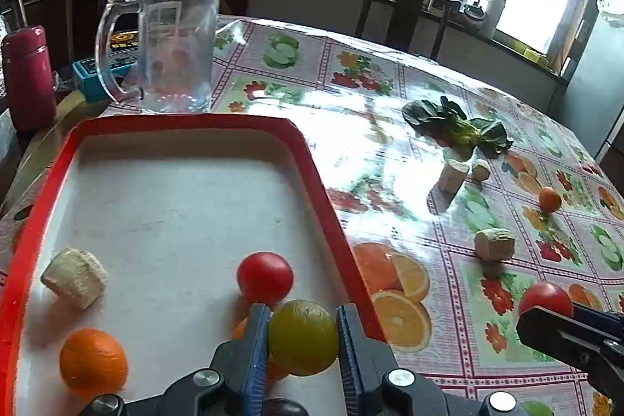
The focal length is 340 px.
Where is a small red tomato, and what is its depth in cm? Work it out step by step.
Pixel: (265, 278)
Endpoints: (236, 273), (293, 282)
Size in pixels = √((293 − 236)² + (282 − 273)²) = 58 px
Physical size ≈ 3.3 cm
Distance from the camera = focal length × physical size / size in pixels = 340 × 3.3 / 58 = 19.3 cm
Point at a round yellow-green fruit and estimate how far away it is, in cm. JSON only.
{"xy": [301, 333], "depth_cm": 10.8}
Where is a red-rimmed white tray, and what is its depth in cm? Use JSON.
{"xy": [171, 200], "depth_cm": 24.5}
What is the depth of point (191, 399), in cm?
6.9
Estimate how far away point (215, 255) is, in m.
0.22
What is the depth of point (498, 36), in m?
1.37
